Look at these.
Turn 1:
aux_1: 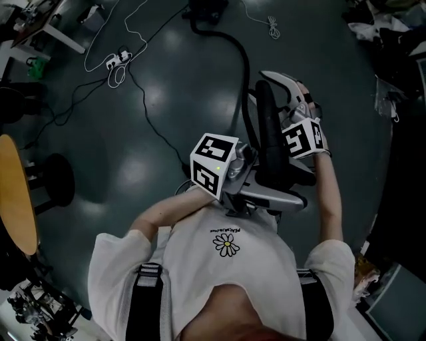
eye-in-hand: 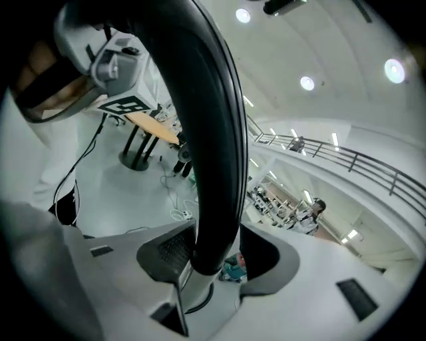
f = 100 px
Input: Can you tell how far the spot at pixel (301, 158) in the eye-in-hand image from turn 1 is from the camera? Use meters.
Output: about 2.73m
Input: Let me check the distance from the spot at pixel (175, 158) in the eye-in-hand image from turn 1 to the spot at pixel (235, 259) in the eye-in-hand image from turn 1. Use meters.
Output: about 3.06m
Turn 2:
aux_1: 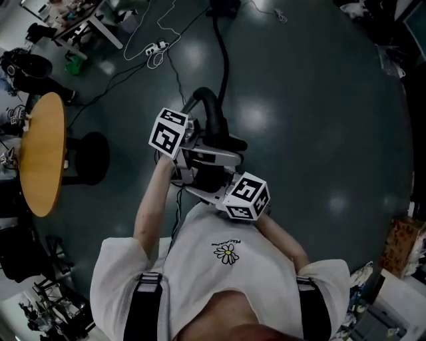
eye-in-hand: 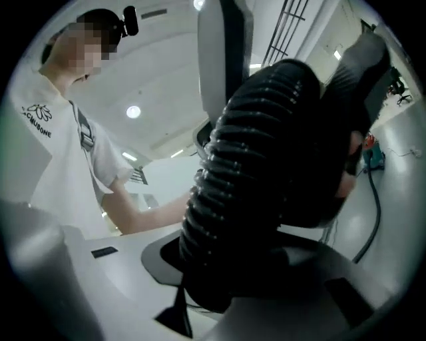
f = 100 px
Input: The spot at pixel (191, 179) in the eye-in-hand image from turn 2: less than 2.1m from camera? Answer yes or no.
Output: no
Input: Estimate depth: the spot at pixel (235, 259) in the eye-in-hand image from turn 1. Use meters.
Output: about 0.98m
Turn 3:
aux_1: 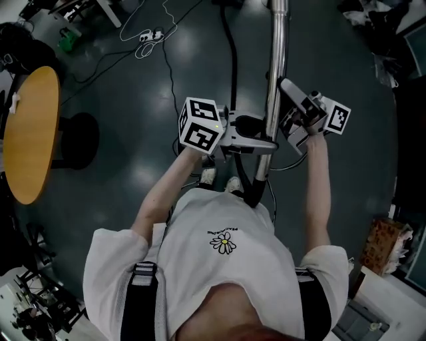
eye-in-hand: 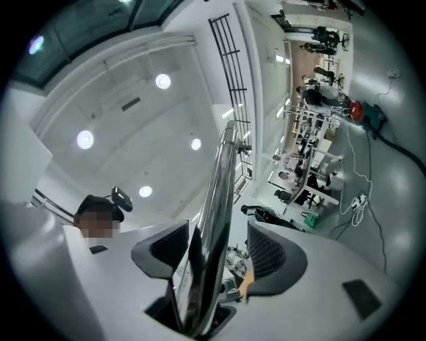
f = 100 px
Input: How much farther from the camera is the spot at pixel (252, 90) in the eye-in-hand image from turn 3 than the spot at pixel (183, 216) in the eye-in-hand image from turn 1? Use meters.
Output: 1.09m
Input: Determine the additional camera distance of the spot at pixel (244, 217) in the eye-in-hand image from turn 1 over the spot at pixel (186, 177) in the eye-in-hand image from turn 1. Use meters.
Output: about 0.65m
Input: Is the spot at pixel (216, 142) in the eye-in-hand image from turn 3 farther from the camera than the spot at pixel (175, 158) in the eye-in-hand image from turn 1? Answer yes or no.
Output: yes
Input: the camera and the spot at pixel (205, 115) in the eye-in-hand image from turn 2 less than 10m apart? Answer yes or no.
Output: yes
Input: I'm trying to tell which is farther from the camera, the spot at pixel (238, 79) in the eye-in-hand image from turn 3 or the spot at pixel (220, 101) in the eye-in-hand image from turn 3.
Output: the spot at pixel (220, 101) in the eye-in-hand image from turn 3
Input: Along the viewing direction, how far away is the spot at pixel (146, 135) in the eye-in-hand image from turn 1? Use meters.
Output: about 1.29m
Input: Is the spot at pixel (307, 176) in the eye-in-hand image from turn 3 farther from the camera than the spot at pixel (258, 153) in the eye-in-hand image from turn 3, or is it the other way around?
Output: the spot at pixel (258, 153) in the eye-in-hand image from turn 3
